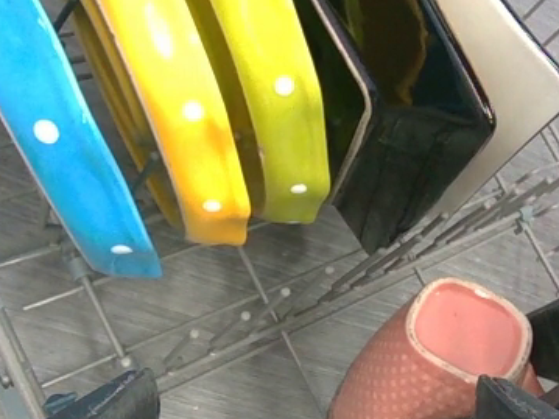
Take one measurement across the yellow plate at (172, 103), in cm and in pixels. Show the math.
Physical size: about 2.7 cm
Opposite edges: (138, 94), (210, 65)
Size in pixels = sqrt((210 - 138)^2 + (94 - 65)^2) = 78 px
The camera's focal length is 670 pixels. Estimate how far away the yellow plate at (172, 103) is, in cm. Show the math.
Depth = focal length * physical size / size in pixels = 670 * 2.7 / 78 = 23.2 cm
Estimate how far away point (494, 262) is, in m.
0.52
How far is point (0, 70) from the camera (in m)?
0.20
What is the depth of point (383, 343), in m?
0.28
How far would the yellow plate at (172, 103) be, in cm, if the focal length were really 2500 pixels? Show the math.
Depth = focal length * physical size / size in pixels = 2500 * 2.7 / 78 = 86.5 cm
